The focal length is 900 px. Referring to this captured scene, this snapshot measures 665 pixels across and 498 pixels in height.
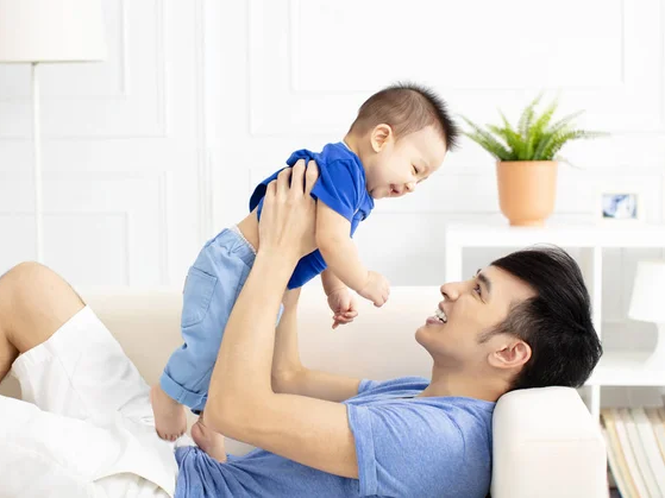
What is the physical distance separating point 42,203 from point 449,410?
2441 mm

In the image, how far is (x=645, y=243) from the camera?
2.82m

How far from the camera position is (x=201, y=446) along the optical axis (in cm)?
180

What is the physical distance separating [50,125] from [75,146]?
13cm

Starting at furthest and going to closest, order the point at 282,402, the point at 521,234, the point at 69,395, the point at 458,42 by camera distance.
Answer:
the point at 458,42 → the point at 521,234 → the point at 69,395 → the point at 282,402

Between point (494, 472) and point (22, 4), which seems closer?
point (494, 472)

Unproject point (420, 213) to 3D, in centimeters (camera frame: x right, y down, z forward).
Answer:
(33, -13, 341)

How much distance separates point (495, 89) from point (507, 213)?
0.58 metres

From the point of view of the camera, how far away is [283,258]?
1.54 m

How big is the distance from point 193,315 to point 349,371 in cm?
51

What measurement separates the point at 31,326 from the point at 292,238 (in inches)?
24.9

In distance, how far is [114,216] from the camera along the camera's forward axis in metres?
3.52

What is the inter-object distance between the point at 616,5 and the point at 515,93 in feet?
1.59

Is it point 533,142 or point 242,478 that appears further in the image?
point 533,142

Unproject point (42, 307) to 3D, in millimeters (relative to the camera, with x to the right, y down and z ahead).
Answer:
(-588, 118, 1829)

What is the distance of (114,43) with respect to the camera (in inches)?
136

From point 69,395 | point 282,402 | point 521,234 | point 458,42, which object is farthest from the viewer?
point 458,42

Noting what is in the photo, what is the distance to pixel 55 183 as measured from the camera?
3516 millimetres

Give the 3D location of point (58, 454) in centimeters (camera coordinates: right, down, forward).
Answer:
(-46, 35, 152)

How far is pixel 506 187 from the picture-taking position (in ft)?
9.83

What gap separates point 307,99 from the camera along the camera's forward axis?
11.2ft

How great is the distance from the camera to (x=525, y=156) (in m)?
2.98
